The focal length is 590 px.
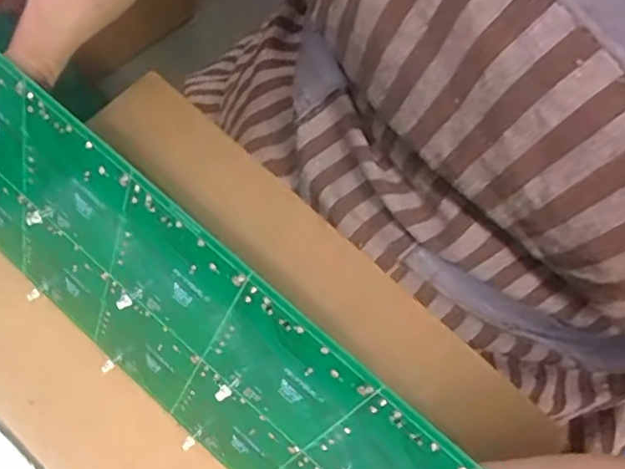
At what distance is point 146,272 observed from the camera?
19.2 centimetres

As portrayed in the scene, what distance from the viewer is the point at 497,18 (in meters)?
0.19

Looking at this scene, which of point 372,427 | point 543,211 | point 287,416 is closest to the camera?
point 372,427

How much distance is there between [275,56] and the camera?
38.1 cm

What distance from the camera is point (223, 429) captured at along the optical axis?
217mm

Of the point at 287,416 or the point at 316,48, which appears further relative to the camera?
the point at 316,48

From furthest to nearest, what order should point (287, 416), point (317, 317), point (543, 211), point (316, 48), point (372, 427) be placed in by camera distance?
point (316, 48), point (317, 317), point (543, 211), point (287, 416), point (372, 427)

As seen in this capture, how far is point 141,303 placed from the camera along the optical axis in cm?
20.3

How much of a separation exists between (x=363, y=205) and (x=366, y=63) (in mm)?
89

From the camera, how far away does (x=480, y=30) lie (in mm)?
197

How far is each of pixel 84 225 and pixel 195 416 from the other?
0.09 m

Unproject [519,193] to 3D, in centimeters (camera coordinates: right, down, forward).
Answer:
(6.6, -1.2, 22.0)

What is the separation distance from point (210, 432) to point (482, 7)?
0.554ft

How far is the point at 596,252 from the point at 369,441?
0.316 ft

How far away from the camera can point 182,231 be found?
6.71 inches

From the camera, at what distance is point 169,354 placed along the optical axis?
212 mm

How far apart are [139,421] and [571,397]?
0.23m

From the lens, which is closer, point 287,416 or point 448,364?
point 287,416

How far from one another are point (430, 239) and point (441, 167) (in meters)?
0.06

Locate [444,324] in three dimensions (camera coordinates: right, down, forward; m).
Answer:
(0.060, 0.045, 0.300)

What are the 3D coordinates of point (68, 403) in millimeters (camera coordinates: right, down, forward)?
(-103, 71, 230)

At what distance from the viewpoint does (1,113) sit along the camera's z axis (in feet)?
0.63

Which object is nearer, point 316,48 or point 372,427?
point 372,427
